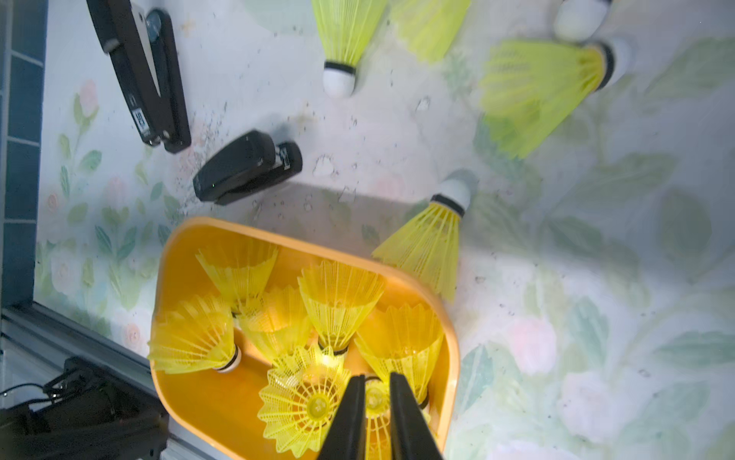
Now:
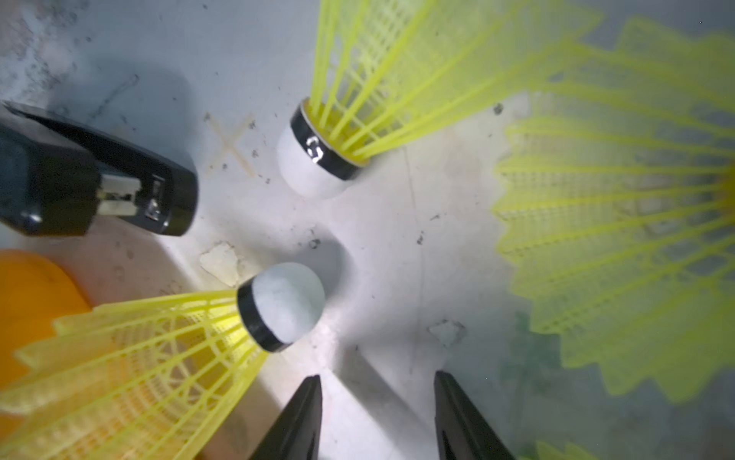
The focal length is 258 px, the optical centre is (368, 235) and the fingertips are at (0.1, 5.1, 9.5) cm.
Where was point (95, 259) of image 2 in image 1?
[267, 221]
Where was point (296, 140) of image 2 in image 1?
[329, 69]
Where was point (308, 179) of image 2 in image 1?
[338, 82]
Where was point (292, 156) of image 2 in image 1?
[330, 77]
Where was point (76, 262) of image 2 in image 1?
[259, 228]
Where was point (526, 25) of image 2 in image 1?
out of view
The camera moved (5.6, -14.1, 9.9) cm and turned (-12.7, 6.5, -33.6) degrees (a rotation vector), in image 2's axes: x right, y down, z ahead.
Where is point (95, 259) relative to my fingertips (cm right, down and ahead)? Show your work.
In image 1: (267, 221)
Lens distortion: small
Without the rotation = (267, 221) rotated by (12.7, -6.5, 33.6) degrees = (271, 93)
Parallax in x = 271 - 95 = 176 px
Pixels from centre = 271 - 368 = -97 px
Depth = (focal length · move right - pixels from centre · move ahead) / parallax = (258 · 5.6 - (-97) · 9.9) / 176 = (1444.8 - (-960.3)) / 176 = 2405.1 / 176 = 13.7 cm
Right of the camera = (x - centre x) · depth / focal length = (95 - 368) · 13.7 / 258 = -14.5 cm
Down from the camera = (y - centre y) · depth / focal length = (259 - 235) · 13.7 / 258 = 1.3 cm
Offset = (right, down, depth) - fingertips = (-14.5, 1.3, 13.7) - (0.1, 5.1, 9.5) = (-14.6, -3.8, 4.2) cm
If I closed now, would that point be between the fingertips? no
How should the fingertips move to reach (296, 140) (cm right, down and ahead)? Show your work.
In image 1: (329, 69)
Lens distortion: small, but non-square pixels can throw off triangulation
Estimated depth ≈ 7.7 cm
Right of the camera ≈ -2.2 cm
Down from the camera ≈ -2.7 cm
Offset = (right, down, depth) - fingertips = (-2.2, -2.7, 7.7) - (0.1, 5.1, 9.5) = (-2.3, -7.8, -1.8) cm
If I closed now, would that point be between the fingertips? no
